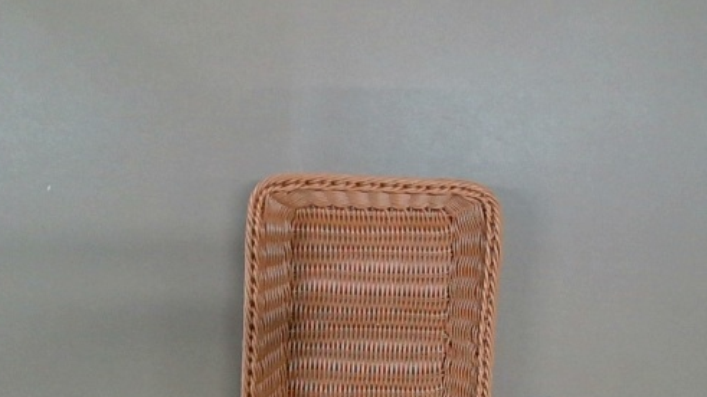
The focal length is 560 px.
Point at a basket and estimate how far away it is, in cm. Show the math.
Location: (372, 271)
Edge pixels: (244, 343), (492, 351)
Size in the image = √((492 - 244)² + (351 - 343)²) = 248 px
Actual size ≈ 24.3 cm
Distance from the camera = focal length × actual size / size in the image = 560 × 24.3 / 248 = 54.9 cm
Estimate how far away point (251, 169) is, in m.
0.588
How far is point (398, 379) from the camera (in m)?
0.606
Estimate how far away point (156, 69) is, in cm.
57.7
